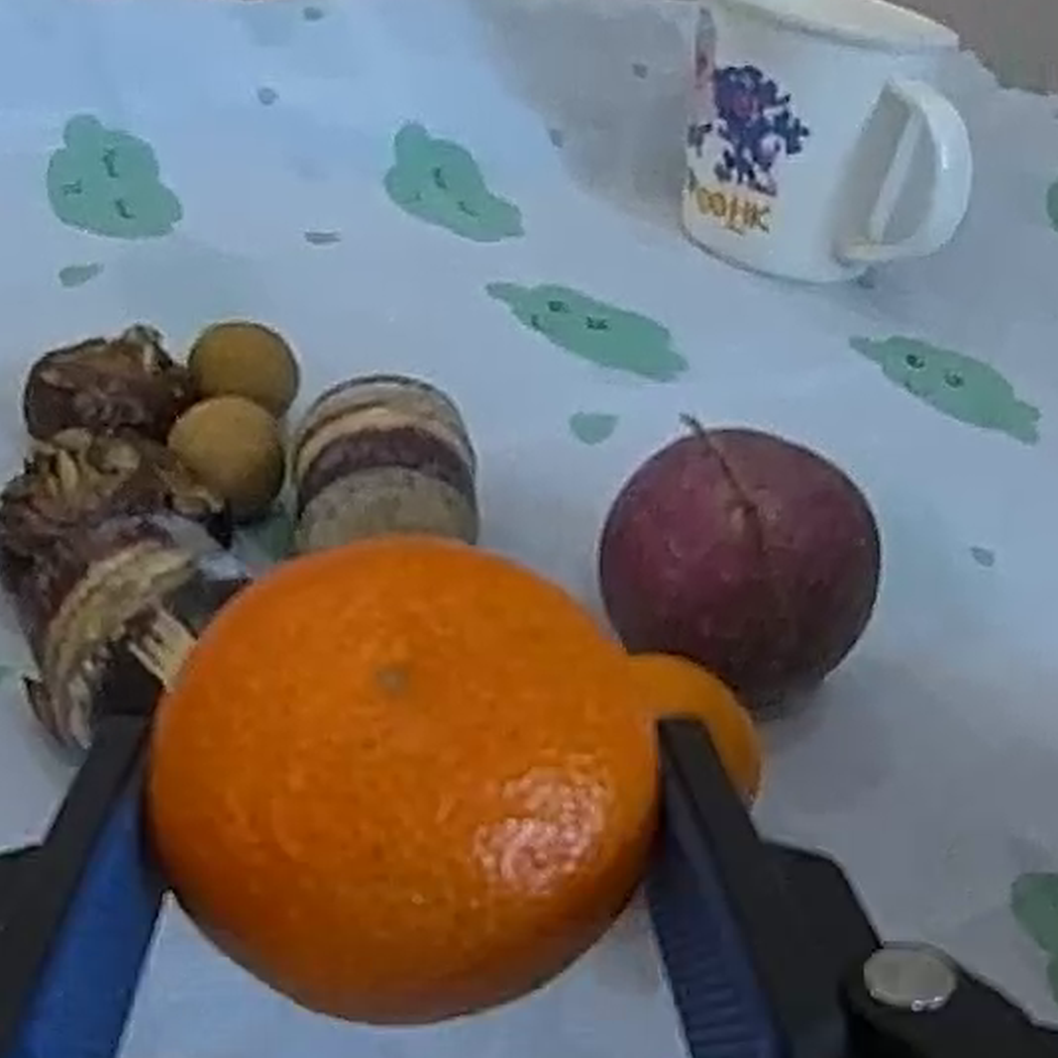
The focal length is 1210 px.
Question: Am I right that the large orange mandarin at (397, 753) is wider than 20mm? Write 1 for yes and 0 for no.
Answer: 1

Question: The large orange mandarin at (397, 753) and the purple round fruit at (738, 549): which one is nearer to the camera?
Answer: the large orange mandarin

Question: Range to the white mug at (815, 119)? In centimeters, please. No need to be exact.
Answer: 38cm

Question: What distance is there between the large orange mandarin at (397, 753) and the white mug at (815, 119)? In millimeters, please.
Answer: 338mm

